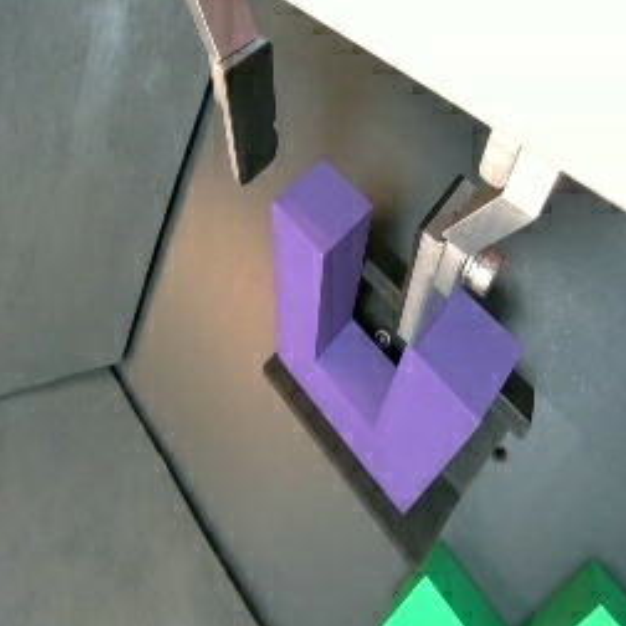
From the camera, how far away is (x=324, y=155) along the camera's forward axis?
0.819ft

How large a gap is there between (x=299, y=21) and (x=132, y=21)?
119 millimetres

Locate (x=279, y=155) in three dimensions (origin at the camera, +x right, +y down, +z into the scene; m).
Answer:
(-0.023, -0.082, 0.267)

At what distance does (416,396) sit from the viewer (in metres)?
0.14

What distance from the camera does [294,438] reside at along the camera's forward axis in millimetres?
277

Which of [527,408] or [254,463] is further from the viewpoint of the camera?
[254,463]

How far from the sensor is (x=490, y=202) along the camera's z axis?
86 mm

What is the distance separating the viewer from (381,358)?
0.672 feet

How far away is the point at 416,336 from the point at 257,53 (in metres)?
0.10

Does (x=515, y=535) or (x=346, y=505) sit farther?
(x=346, y=505)

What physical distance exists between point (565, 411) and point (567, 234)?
6.5cm

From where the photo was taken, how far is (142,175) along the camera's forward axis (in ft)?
1.00

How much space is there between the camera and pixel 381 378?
0.655 ft

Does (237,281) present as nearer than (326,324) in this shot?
No

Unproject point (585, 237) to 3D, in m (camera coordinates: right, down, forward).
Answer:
(0.128, -0.027, 0.183)

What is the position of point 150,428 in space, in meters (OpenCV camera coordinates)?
(-0.153, 0.082, 0.360)

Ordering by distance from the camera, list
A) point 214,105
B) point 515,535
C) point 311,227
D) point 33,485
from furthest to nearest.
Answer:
point 33,485 > point 214,105 > point 515,535 > point 311,227

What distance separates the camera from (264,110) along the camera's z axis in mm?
154

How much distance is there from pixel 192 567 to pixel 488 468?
235mm

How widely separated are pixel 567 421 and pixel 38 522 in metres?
0.39

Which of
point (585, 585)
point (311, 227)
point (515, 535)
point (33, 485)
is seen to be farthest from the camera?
point (33, 485)

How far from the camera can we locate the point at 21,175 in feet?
0.97

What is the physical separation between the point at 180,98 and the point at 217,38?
178mm
